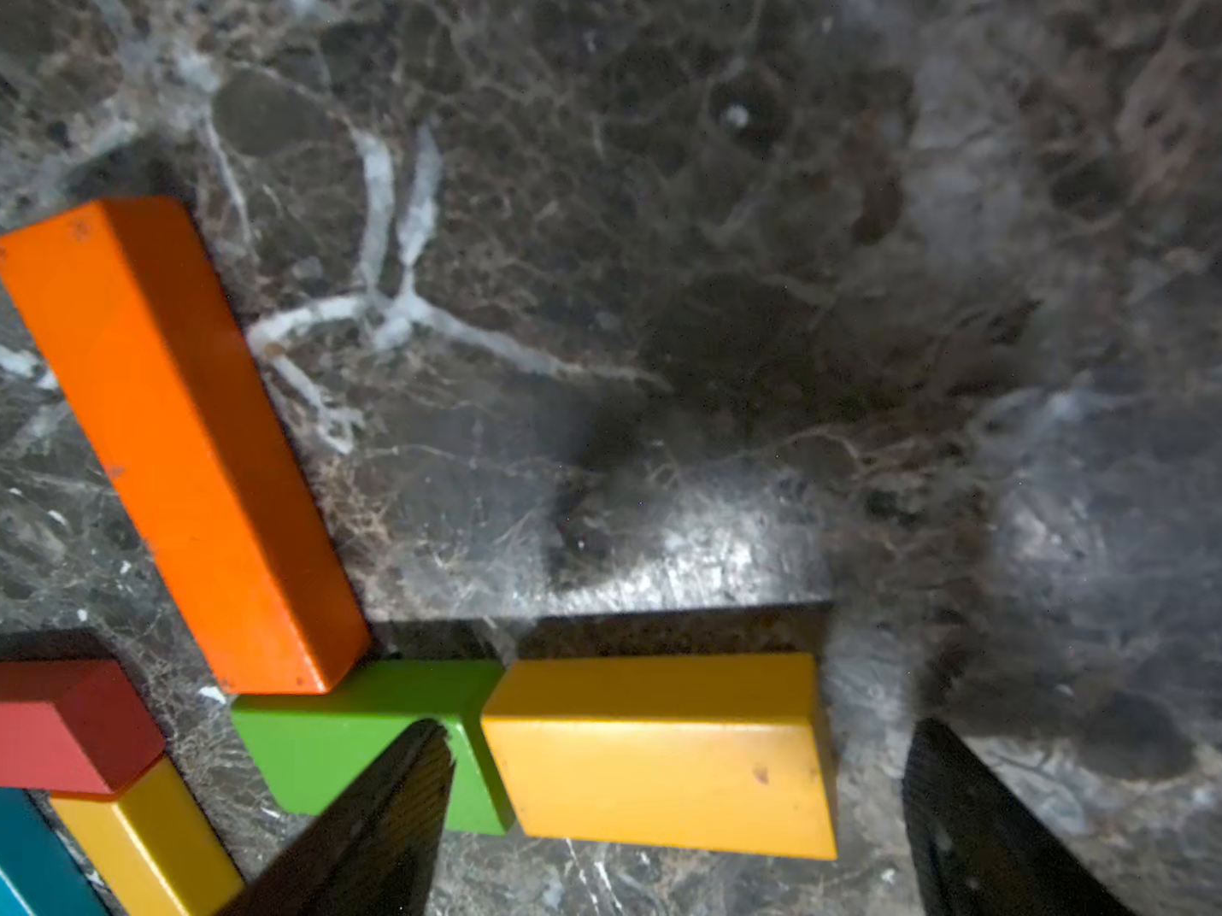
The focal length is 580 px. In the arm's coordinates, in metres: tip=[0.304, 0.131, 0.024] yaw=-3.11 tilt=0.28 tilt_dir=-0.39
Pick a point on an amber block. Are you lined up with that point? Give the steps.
Amber block: at (659, 751)
Spot straight below the gripper: (674, 741)
Error right in the picture ≈ -0.002 m
Error up in the picture ≈ -0.002 m
Picture right, in the arm's axes = (cos(yaw), sin(yaw)) = (cos(-3.11), sin(-3.11)) = (-1.000, -0.032)
Picture up, in the arm's axes = (-sin(yaw), cos(yaw)) = (0.032, -1.000)
Move = error right × picture right + error up × picture up = -0.002 × (-1.000, -0.032) + (-0.002) × (0.032, -1.000) = (0.002, 0.002) m
New position = tip + move = (0.304, 0.131) + (0.002, 0.002) = (0.306, 0.133) m
Distance to move = √(0.002² + 0.002²) = 0.003 m
Lined up (within 0.02 m)? 0.003 < 0.02, so yes
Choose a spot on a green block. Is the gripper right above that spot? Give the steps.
Green block: at (321, 734)
Spot straight below the gripper: (674, 741)
Error right in the picture ≈ -0.074 m
Error up in the picture ≈ -0.018 m
Picture right, in the arm's axes = (cos(yaw), sin(yaw)) = (cos(-3.11), sin(-3.11)) = (-1.000, -0.032)
Picture up, in the arm's axes = (-sin(yaw), cos(yaw)) = (0.032, -1.000)
Move = error right × picture right + error up × picture up = -0.074 × (-1.000, -0.032) + (-0.018) × (0.032, -1.000) = (0.073, 0.020) m
New position = tip + move = (0.304, 0.131) + (0.073, 0.020) = (0.377, 0.151) m
Distance to move = √(0.073² + 0.020²) = 0.076 m
Lined up (within 0.02 m)? 0.076 ≥ 0.02, so no
